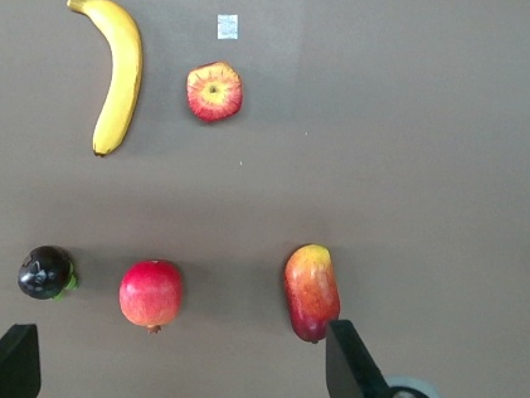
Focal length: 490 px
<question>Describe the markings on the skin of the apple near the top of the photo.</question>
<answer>Red streaks over yellow</answer>
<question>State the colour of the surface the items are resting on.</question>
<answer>The surface is grey.</answer>
<question>How long is the elongated red-and-yellow fruit near (x=311, y=292) from one end to the other?</question>
<answer>About 0.118 m.</answer>
<question>need width of the small dark fruit near (x=44, y=271)</question>
<answer>About 0.067 m.</answer>
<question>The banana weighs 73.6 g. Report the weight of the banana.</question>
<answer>73.6 g</answer>
<question>Is the elongated red-and-yellow fruit near (x=311, y=292) small enough across to fit a 0.08 m opening?</question>
<answer>Yes.</answer>
<question>Looking at the apple near (x=215, y=90), how wide is it?</question>
<answer>About 0.066 m.</answer>
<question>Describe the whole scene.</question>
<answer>Several fruit-like items, including a banana, a red-and-yellow apple, a round reddish-pink fruit, a mango-like fruit and a dark eggplant-like item, are spread out on a plain surface. A small pale square lies near the top. Black gripper fingers show at the bottom edge.</answer>
